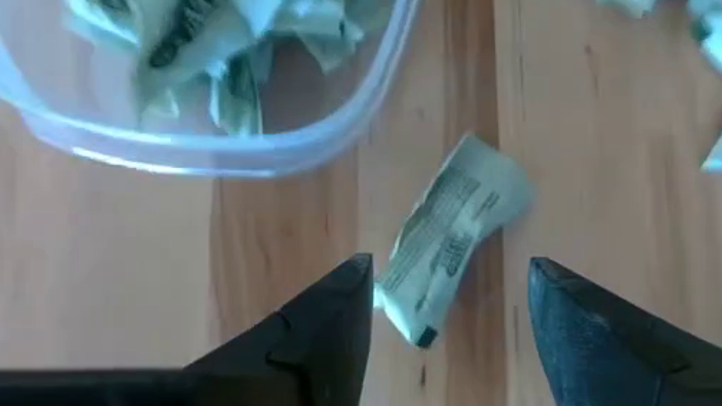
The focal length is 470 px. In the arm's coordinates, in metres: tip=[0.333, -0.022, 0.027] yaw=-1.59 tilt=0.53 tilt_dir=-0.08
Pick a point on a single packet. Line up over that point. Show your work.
Single packet: at (448, 237)
Going straight down, the gripper lands at: (448, 282)
Error right in the image ≈ 0.001 m
Error up in the image ≈ 0.013 m
Image right, in the arm's axes = (cos(yaw), sin(yaw)) = (cos(-1.59), sin(-1.59)) = (-0.019, -1.000)
Image up, in the arm's axes = (-sin(yaw), cos(yaw)) = (1.000, -0.019)
Move = error right × image right + error up × image up = 0.001 × (-0.019, -1.000) + 0.013 × (1.000, -0.019) = (0.013, -0.001) m
Target = tip + move = (0.333, -0.022) + (0.013, -0.001) = (0.346, -0.023) m
Distance to move = √(0.013² + (-0.001)²) = 0.013 m
Lined up before the move (within 0.02 m)? 0.013 < 0.02, so yes
